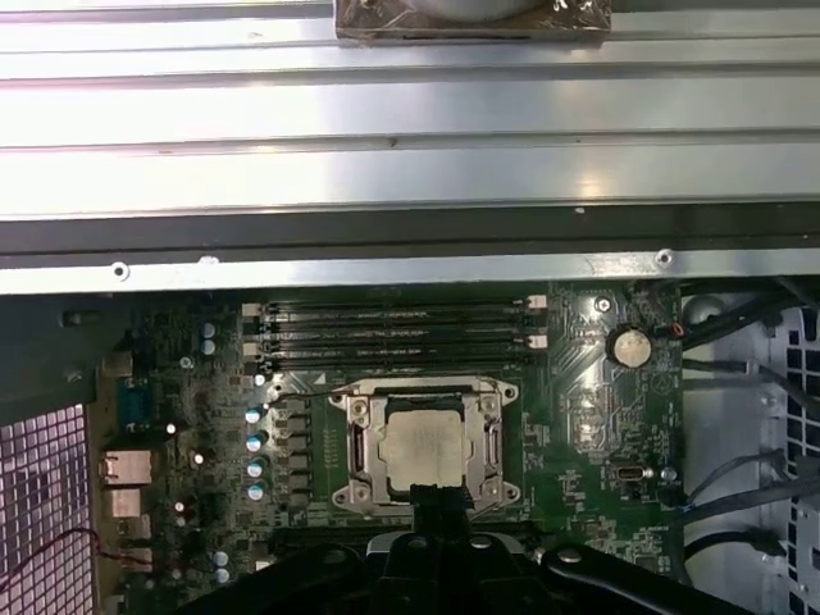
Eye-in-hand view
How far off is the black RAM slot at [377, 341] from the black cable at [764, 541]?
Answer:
252 millimeters
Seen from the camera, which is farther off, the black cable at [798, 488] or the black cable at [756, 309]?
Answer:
the black cable at [756, 309]
